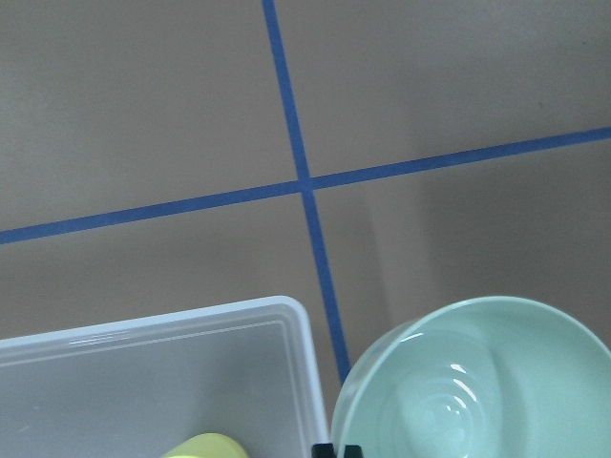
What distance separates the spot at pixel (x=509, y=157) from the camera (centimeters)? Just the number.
36.9
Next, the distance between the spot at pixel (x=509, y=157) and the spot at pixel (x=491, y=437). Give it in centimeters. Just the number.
23.6
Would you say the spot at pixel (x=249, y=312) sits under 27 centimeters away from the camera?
no
